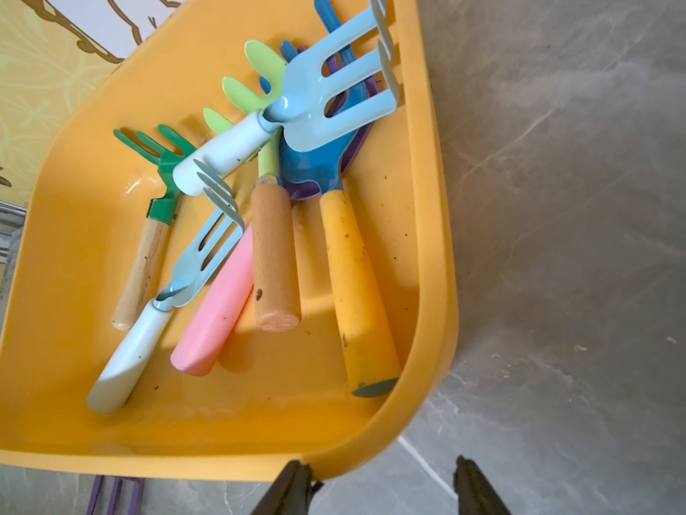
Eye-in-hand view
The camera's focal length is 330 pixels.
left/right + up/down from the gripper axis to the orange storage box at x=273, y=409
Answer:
left 0.057 m and down 0.051 m
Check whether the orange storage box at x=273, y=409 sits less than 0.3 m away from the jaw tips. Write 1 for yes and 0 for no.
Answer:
1
